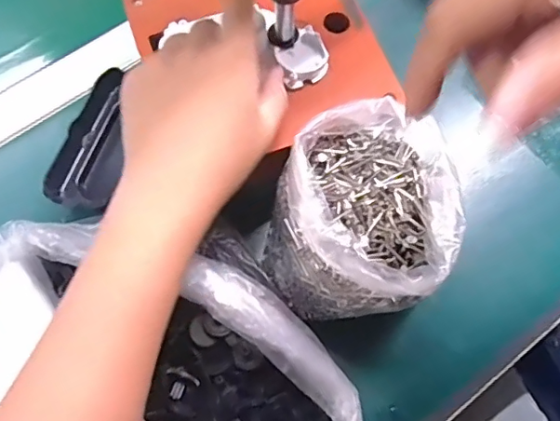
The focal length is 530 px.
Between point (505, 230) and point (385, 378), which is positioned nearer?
point (385, 378)

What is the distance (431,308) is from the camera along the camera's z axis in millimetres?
369

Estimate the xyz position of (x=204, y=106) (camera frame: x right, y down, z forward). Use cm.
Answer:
(-3.6, -5.0, 25.4)

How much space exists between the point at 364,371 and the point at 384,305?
0.289ft

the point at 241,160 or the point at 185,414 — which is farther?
the point at 185,414

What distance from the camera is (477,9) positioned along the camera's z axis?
159 mm

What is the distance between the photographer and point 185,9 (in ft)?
1.242

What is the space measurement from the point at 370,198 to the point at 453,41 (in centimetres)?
13.8

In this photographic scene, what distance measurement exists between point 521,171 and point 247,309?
0.785ft

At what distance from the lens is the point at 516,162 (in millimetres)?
398

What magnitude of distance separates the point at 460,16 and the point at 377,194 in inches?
5.71

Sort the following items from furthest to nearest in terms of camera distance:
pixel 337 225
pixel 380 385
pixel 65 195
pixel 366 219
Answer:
pixel 65 195
pixel 380 385
pixel 366 219
pixel 337 225

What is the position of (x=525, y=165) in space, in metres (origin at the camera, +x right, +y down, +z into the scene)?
(0.183, -0.034, 0.397)

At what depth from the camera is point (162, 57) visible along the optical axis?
26.8cm

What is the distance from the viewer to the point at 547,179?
393 mm

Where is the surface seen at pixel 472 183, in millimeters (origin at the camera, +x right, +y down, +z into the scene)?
(145, -20, 401)

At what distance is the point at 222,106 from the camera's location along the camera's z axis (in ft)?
0.852

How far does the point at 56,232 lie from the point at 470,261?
280mm

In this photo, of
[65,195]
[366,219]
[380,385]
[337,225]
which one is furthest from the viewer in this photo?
[65,195]

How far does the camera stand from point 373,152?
312mm

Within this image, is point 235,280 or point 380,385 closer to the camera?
point 235,280

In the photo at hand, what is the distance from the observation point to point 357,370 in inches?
13.80

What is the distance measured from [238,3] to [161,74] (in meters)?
0.055
